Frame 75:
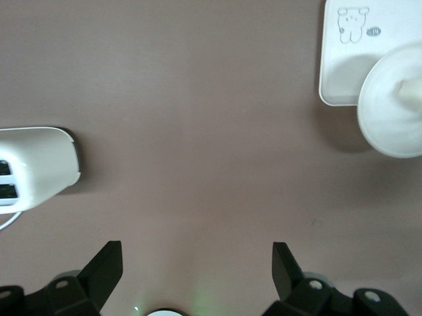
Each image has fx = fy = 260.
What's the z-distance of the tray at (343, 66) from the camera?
The tray at (343, 66) appears at a camera distance of 20.2 in.
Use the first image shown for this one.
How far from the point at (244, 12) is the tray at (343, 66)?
The distance separating the tray at (343, 66) and the point at (244, 12) is roughly 8.9 in.
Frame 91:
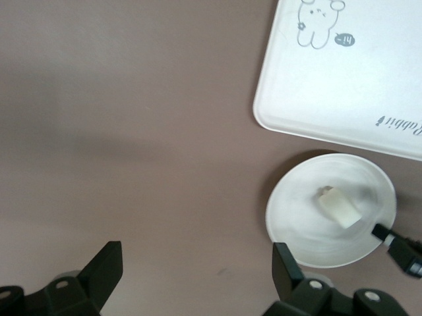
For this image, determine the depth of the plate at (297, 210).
The depth of the plate at (297, 210) is 16.8 in.
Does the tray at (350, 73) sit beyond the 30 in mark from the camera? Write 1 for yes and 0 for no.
0
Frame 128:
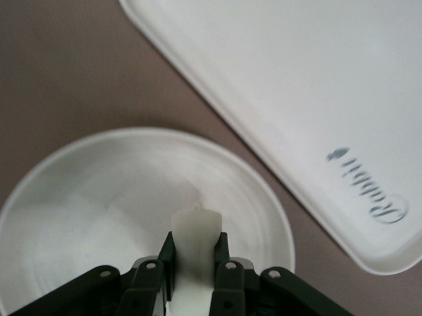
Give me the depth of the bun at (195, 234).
From the viewpoint of this photo, the bun at (195, 234) is 5.3 in away.
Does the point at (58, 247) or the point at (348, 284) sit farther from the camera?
Between the point at (58, 247) and the point at (348, 284), the greater distance from the camera belongs to the point at (348, 284).
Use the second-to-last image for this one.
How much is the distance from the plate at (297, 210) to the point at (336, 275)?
The real-world distance between the plate at (297, 210) and the point at (336, 275) is approximately 6.4 in.
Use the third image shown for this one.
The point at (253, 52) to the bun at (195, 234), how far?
The 3D distance between the point at (253, 52) and the bun at (195, 234) comes to 4.8 in.
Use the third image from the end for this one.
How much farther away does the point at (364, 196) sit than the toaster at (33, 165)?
Along the optical axis, the point at (364, 196) is offset behind the toaster at (33, 165) by 6.6 in.
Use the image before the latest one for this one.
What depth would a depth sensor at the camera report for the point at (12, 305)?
The estimated depth of the point at (12, 305) from the camera is 3.7 in.
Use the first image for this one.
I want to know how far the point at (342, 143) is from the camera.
The camera's distance to the point at (342, 143) comes out to 22.1 in.
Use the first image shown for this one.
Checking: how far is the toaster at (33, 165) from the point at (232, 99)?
Measured point to point, the toaster at (33, 165) and the point at (232, 99) are 15.2 in apart.
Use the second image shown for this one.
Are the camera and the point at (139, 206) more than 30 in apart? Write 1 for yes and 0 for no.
0
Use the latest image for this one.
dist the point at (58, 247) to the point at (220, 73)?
As the crow flies, the point at (58, 247) to the point at (220, 73) is 6.6 in.
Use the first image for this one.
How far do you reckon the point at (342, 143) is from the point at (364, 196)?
Between the point at (342, 143) and the point at (364, 196), the distance is 5.8 in.
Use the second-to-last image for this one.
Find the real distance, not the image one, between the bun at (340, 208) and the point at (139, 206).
A straight line from the bun at (340, 208) to the point at (139, 206) would be 12.8 in long.
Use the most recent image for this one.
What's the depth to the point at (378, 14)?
The range from the camera to the point at (378, 14) is 6.7 in.
